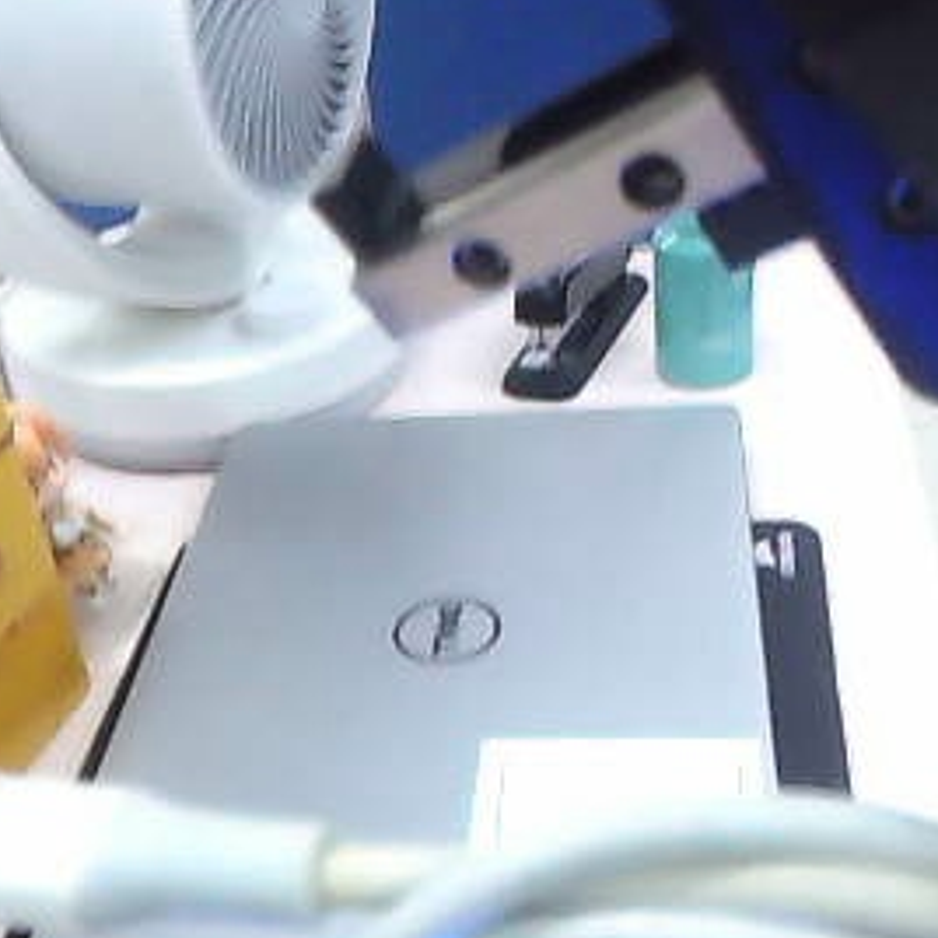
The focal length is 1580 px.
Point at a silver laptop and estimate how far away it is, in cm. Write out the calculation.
Location: (404, 589)
Endpoints: (147, 640), (759, 618)
Size in the image = √((759 − 147)² + (640 − 618)²) = 612 px
Physical size ≈ 22.7 cm
Depth = focal length × physical size / size in the image = 1580 × 22.7 / 612 = 58.6 cm
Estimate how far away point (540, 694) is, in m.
0.55
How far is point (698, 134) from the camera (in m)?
0.15
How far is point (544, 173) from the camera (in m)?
0.16
